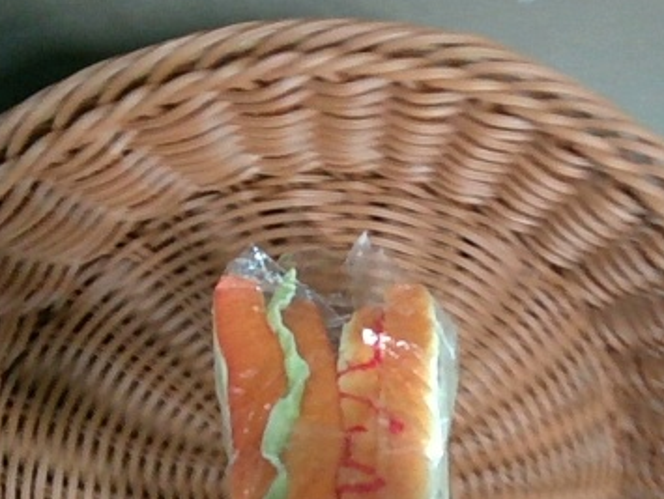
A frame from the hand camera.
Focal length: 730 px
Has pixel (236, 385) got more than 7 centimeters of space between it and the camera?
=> Yes
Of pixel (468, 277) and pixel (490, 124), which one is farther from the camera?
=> Pixel (468, 277)
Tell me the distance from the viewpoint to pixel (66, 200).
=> 19.9 centimeters
